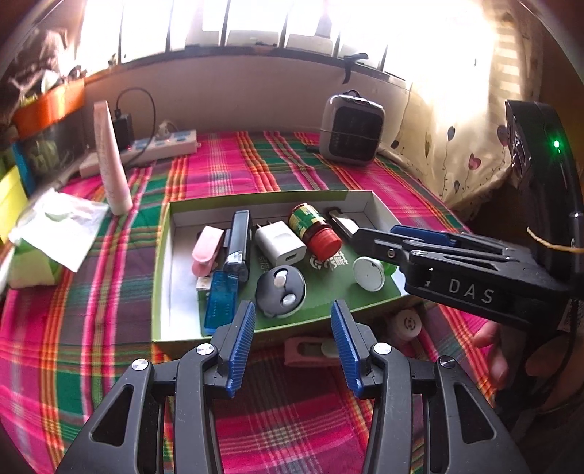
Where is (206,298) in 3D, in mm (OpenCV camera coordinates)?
(-70, 41, 173)

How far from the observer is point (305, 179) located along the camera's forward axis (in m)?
0.339

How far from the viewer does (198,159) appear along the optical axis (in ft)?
1.142

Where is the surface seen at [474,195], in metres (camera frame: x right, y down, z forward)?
(0.524, -0.150, 0.472)

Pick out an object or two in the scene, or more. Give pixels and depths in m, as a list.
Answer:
- small heater (352, 129): 0.357 m
- pink tube (111, 157): 0.176 m
- blue USB stick (219, 305): 0.156 m
- red-capped bottle (314, 230): 0.213 m
- black stick (239, 239): 0.190 m
- black round case (279, 290): 0.169 m

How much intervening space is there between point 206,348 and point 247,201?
177 millimetres

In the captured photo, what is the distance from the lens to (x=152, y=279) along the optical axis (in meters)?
0.178

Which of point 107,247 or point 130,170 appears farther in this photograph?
point 130,170

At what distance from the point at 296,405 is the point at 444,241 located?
0.528 feet

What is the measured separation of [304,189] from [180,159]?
231 millimetres

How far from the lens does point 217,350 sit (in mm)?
78

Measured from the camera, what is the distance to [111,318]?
0.141 m

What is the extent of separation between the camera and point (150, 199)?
0.254 m

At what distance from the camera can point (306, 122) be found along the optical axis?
52.2 centimetres

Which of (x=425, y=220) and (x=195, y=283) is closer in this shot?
(x=195, y=283)

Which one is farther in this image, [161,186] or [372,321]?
[161,186]

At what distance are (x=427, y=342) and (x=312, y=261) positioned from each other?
0.141 metres

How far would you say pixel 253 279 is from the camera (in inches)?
7.65
